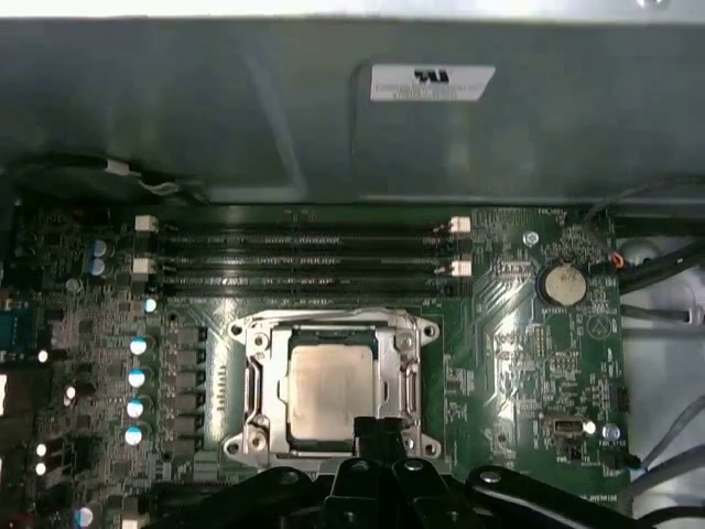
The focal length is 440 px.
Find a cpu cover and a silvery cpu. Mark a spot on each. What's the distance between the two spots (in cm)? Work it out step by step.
Cpu cover: at (332, 326), depth ≈ 20.9 cm
Silvery cpu: at (328, 388), depth ≈ 20.3 cm
Offset across the image ≈ 2.8 cm
Depth offset = 20.9 − 20.3 = 0.6 cm
Total distance = √(offset across the image² + depth offset²) = √(2.8² + 0.6²) = 2.9 cm
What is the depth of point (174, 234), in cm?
21.6
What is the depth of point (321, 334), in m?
0.209
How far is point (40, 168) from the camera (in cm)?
16.3
